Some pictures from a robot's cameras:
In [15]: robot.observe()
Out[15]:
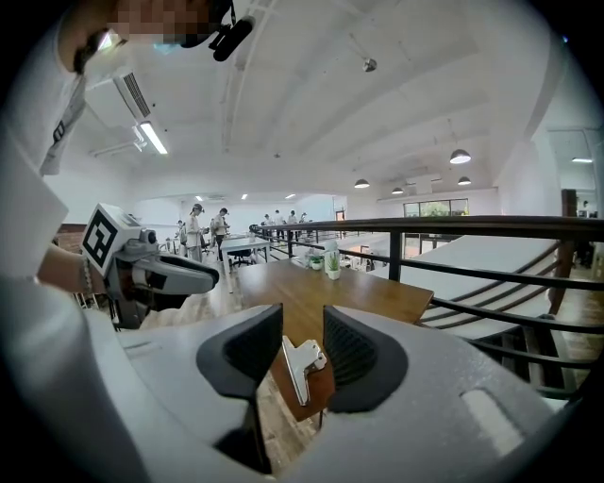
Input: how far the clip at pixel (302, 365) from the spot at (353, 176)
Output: 5.92 m.
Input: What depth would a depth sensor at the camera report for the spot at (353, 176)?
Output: 5.15 m.
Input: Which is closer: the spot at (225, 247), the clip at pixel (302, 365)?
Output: The clip at pixel (302, 365).
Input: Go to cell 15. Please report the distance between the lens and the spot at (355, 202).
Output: 5.21 m.
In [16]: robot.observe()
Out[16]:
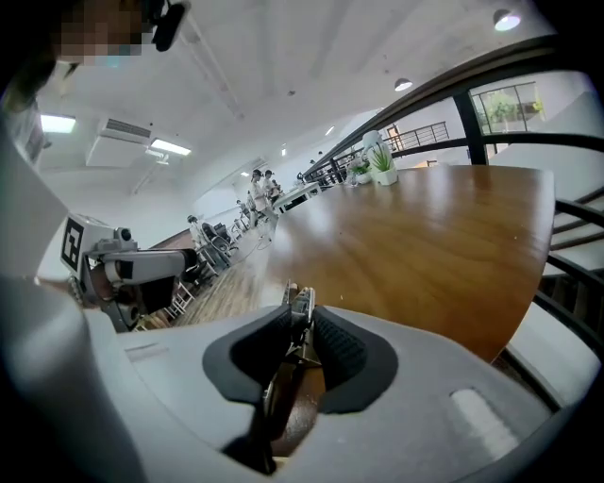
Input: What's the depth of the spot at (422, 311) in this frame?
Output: 0.09 m.
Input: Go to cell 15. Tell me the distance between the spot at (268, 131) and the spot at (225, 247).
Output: 3.00 m.
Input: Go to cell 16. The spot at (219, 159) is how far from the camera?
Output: 3.49 m.
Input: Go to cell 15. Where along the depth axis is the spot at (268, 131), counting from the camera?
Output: 3.07 m.
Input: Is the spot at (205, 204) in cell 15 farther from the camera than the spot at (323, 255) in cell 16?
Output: Yep.
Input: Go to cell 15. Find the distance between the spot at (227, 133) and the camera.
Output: 2.71 m.
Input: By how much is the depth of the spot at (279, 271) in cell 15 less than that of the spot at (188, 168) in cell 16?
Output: 2.48 m.
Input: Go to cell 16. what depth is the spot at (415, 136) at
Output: 3.57 m.
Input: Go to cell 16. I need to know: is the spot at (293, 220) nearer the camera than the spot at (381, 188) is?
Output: Nope.
